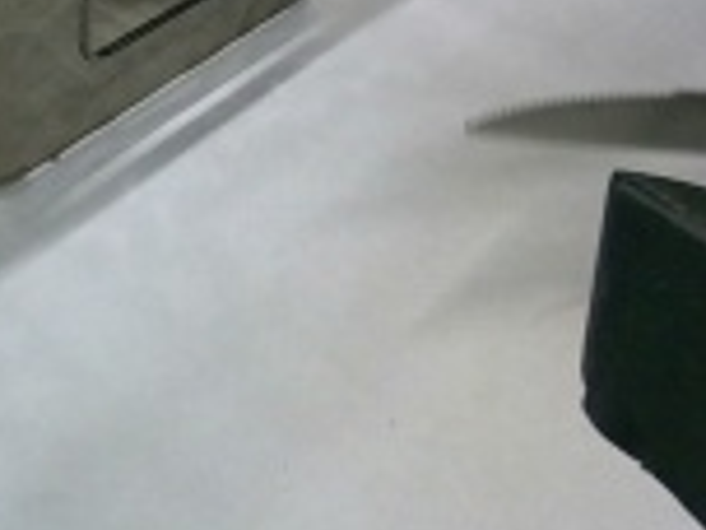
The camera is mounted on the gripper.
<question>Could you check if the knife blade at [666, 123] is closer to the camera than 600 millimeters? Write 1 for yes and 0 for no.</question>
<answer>1</answer>
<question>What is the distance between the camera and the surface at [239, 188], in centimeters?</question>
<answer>29.3</answer>
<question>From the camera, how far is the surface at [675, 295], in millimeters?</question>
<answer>89</answer>
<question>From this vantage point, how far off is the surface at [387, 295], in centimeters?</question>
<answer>28.2</answer>
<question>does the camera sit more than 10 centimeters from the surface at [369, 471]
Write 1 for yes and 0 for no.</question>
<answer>1</answer>
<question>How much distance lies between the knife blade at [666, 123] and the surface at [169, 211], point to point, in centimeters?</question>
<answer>15.9</answer>
